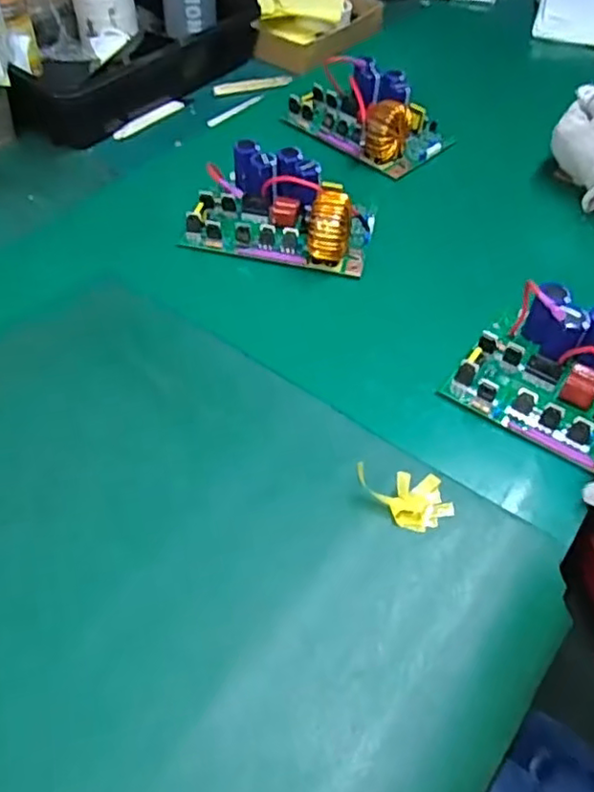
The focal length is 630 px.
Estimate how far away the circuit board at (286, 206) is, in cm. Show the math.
Endpoints: (199, 192), (375, 223)
True size ≈ 18.8 cm
Size in the image = √((375 − 199)² + (223 − 192)²) = 179 px
Depth = focal length × true size ÷ size in the image = 630 × 18.8 ÷ 179 = 66.2 cm
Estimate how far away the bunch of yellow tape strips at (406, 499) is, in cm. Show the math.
Endpoints: (364, 490), (454, 505)
True size ≈ 6.9 cm
Size in the image = √((454 − 364)² + (505 − 490)²) = 91 px
Depth = focal length × true size ÷ size in the image = 630 × 6.9 ÷ 91 = 47.8 cm
